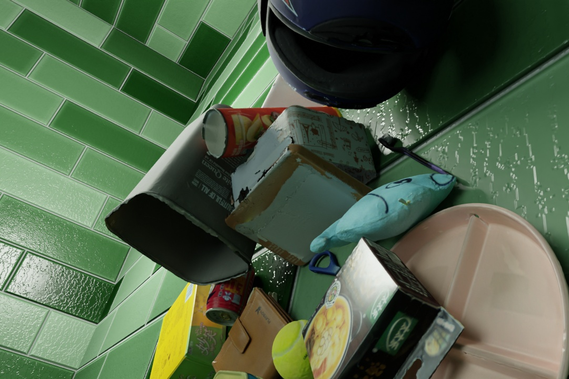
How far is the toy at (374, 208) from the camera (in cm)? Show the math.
Edges: (310, 250), (456, 177)
Real size across the line of sight ≈ 16.6 cm
Apparent size = sqrt((456 - 310)^2 + (250 - 177)^2) = 163 px
Focal length ≈ 480 px
Distance from the camera = focal length * real size / apparent size = 480 * 16.6 / 163 = 48.9 cm
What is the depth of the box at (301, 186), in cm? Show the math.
Edges: (351, 120), (258, 243)
Real size across the line of sight ≈ 20.1 cm
Apparent size = sqrt((351 - 258)^2 + (243 - 120)^2) = 154 px
Distance from the camera = focal length * real size / apparent size = 480 * 20.1 / 154 = 62.6 cm
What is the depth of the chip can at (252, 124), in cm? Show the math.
Edges: (204, 117), (341, 116)
Real size across the line of sight ≈ 20.2 cm
Apparent size = sqrt((341 - 204)^2 + (117 - 116)^2) = 137 px
Distance from the camera = focal length * real size / apparent size = 480 * 20.2 / 137 = 70.8 cm
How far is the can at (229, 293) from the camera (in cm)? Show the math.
Edges: (251, 267), (227, 326)
Real size across the line of sight ≈ 10.6 cm
Apparent size = sqrt((251 - 227)^2 + (326 - 267)^2) = 64 px
Distance from the camera = focal length * real size / apparent size = 480 * 10.6 / 64 = 79.5 cm
